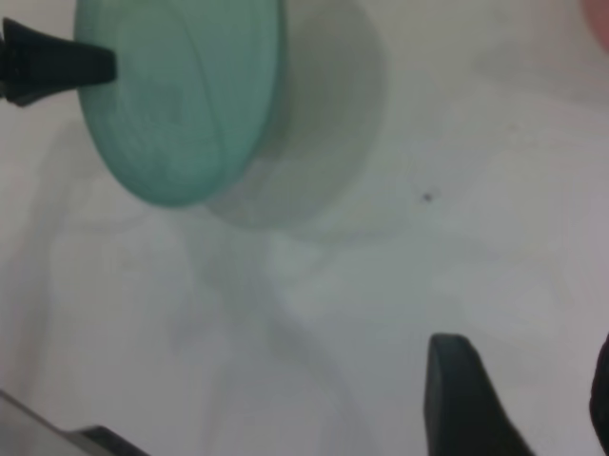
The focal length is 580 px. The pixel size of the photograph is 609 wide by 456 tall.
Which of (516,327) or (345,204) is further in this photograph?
(345,204)

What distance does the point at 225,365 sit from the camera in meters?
0.431

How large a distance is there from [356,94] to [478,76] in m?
0.086

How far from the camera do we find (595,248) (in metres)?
0.315

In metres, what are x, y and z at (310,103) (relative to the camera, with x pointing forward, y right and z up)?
(0.436, 0.008, 0.098)

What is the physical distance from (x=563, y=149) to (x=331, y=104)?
16.4cm

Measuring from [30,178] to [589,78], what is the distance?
1.725ft

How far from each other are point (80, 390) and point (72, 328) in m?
0.057

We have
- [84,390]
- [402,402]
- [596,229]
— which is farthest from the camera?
[84,390]

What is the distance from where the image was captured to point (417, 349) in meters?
0.355

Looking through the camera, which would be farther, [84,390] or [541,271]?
[84,390]

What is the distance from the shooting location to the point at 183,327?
461 millimetres

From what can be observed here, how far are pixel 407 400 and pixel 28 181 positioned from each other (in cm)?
46.2

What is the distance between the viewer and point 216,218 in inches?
18.25

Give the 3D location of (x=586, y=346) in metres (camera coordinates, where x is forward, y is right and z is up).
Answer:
(0.307, 0.151, -0.060)

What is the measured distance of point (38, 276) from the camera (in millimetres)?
571

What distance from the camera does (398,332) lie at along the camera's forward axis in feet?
1.192

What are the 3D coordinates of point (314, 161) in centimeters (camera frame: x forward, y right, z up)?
(42.4, 1.1, 5.2)

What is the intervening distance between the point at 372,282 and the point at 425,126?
0.109 meters

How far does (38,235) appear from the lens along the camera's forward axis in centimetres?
58.4

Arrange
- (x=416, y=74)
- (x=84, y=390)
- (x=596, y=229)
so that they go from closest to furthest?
(x=596, y=229)
(x=416, y=74)
(x=84, y=390)

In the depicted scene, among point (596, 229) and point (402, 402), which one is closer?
point (596, 229)

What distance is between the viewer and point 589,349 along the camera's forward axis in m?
0.306
